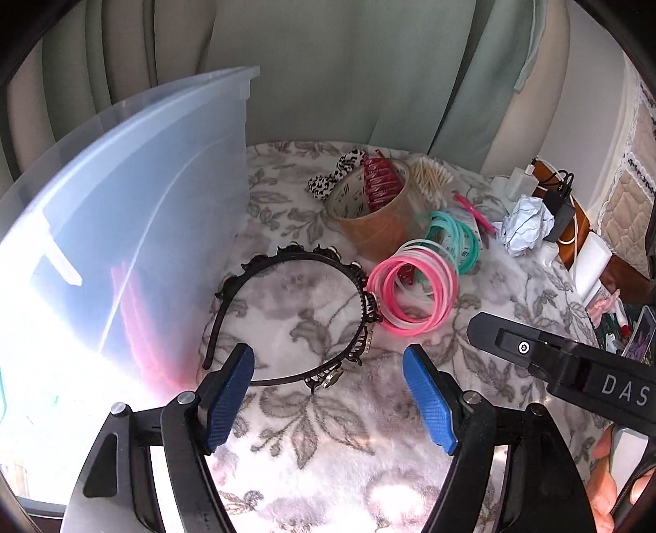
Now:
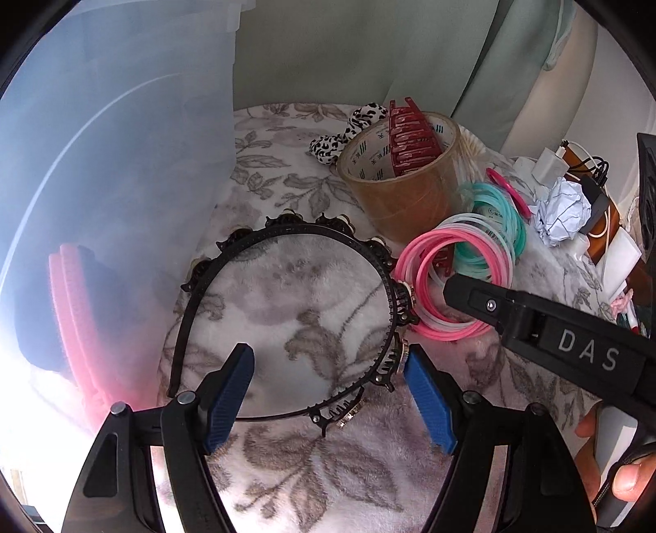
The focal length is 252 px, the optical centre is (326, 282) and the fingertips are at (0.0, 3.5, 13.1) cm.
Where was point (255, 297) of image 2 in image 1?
[269, 300]
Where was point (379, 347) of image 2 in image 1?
[353, 335]
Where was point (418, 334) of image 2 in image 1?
[384, 328]
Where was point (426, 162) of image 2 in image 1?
[389, 200]
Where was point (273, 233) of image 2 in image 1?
[282, 258]
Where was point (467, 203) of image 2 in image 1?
[425, 229]
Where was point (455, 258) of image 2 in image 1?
[416, 271]
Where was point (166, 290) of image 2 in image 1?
[202, 297]
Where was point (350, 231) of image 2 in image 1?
[337, 257]
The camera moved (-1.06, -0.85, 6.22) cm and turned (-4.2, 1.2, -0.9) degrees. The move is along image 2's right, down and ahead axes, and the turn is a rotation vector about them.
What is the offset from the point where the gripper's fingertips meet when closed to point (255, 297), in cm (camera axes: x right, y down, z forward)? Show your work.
Same point in image 1: (269, 300)
Lens distortion: small
Corrected for the turn = (269, 300) rotated by (4.2, -1.2, 0.9) degrees = (263, 281)
Parallax in y = 281 - 297 = -16 px
Pixels from centre = 281 - 282 = -1 px
Depth = (focal length * move down - pixels from centre * move ahead) / parallax = (252 * (-0.85) - (-1) * 6.22) / (-16) = (-214.2 - (-6.22)) / (-16) = -207.98 / (-16) = 13.0 cm
Right of the camera = (x - centre x) * depth / focal length = (255 - 326) * 13.0 / 252 = -3.7 cm
Down from the camera = (y - centre y) * depth / focal length = (297 - 282) * 13.0 / 252 = 0.8 cm
From the fingertips = (right, down, depth) - fingertips = (-3.7, 0.8, 13.0) - (0.0, 3.5, 13.1) = (-3.7, -2.7, -0.1) cm
Between the fingers? no
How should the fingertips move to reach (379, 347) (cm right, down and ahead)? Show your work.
Same point in image 1: (353, 335)
Lens distortion: small
Corrected for the turn = (353, 335) rotated by (4.2, -1.2, 0.9) degrees = (347, 316)
Parallax in x = 347 - 379 = -32 px
Pixels from centre = 347 - 326 = 21 px
Depth = (focal length * move right - pixels from centre * move ahead) / parallax = (252 * (-1.06) - 21 * 6.22) / (-32) = (-267.12 - 130.62) / (-32) = -397.74 / (-32) = 12.4 cm
Right of the camera = (x - centre x) * depth / focal length = (379 - 326) * 12.4 / 252 = 2.6 cm
Down from the camera = (y - centre y) * depth / focal length = (347 - 282) * 12.4 / 252 = 3.2 cm
From the fingertips = (right, down, depth) - fingertips = (2.6, 3.2, 12.4) - (0.0, 3.5, 13.1) = (2.6, -0.3, -0.7) cm
Between the fingers? maybe
